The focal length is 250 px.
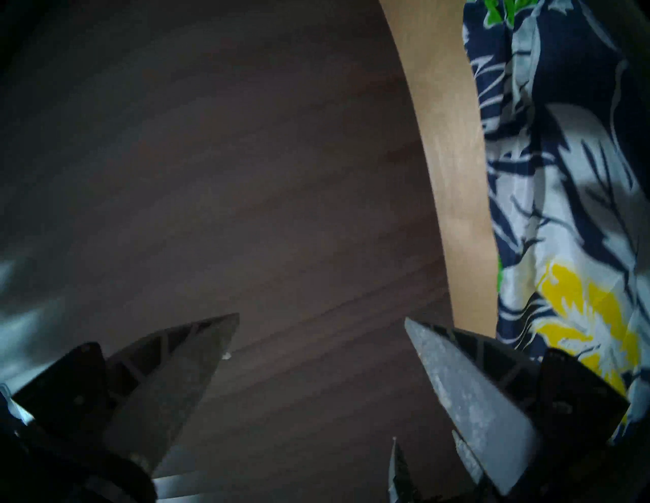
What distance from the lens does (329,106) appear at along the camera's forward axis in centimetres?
73.4

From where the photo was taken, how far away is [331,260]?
0.871 meters

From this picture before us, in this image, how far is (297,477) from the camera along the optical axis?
1.134m

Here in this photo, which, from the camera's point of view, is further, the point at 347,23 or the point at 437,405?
the point at 437,405

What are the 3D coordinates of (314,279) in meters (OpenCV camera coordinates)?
(-0.024, 0.104, 0.874)

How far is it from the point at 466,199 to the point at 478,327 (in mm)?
204

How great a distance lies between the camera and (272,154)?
0.732m

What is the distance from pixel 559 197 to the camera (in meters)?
0.151

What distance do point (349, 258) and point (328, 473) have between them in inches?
48.50

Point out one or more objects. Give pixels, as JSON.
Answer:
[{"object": "floral shorts", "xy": [569, 211]}]

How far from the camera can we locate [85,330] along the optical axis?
0.723 metres

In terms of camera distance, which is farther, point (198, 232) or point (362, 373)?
point (362, 373)

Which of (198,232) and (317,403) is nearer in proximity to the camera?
(198,232)

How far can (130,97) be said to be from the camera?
22.90 inches

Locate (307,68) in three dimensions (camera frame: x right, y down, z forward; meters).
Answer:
(-0.043, -0.544, 0.685)

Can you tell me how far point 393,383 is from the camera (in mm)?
1091

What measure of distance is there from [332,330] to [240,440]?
674mm

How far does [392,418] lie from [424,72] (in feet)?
4.647
